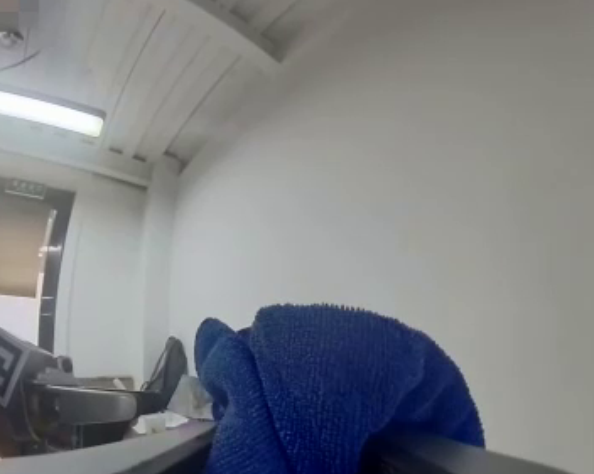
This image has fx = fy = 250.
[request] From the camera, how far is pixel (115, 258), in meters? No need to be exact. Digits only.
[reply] 1.8
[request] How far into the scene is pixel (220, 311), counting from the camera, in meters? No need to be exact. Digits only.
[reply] 1.2
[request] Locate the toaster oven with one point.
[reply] toaster oven not visible
